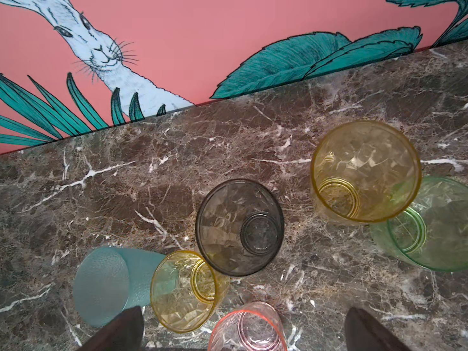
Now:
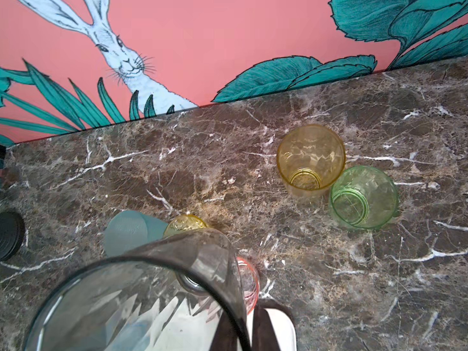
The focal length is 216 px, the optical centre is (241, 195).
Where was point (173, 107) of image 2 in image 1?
[163, 107]
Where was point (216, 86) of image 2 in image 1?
[216, 78]
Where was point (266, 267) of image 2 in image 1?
[290, 310]
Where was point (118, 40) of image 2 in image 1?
[83, 19]
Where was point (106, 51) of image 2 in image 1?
[70, 36]
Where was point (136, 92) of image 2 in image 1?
[117, 90]
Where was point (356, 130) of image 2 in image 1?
[399, 125]
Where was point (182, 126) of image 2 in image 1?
[175, 130]
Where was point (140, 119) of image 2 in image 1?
[125, 123]
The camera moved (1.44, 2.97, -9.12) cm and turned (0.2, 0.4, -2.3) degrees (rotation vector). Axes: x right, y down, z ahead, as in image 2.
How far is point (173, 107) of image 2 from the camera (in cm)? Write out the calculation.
Match in image 1: (163, 107)
Lens distortion: small, but non-square pixels can throw off triangulation
Depth by eye ≈ 51.2 cm
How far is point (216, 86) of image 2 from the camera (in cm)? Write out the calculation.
Match in image 1: (216, 78)
Lens distortion: small, but non-square pixels can throw off triangulation
Depth by eye ≈ 45.9 cm
